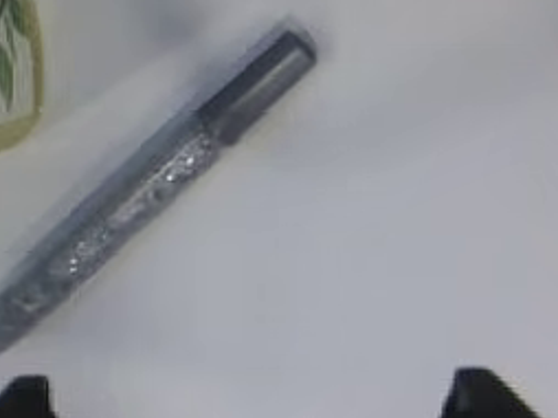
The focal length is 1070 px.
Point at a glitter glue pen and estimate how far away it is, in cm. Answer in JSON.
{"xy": [148, 188], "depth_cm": 28.9}
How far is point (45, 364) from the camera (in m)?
0.320
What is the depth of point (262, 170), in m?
0.292
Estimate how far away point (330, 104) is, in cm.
28.5
